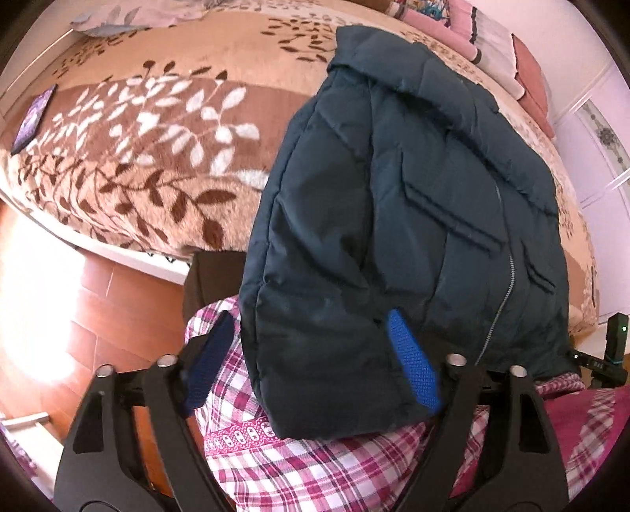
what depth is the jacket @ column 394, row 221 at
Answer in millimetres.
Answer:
165 millimetres
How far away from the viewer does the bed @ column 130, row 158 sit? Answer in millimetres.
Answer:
162 millimetres
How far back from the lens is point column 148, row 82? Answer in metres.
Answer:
0.19 metres
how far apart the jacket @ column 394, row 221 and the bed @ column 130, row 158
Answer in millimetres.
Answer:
234 millimetres
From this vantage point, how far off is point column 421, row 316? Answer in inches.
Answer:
7 inches
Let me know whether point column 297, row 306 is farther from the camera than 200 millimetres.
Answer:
nope
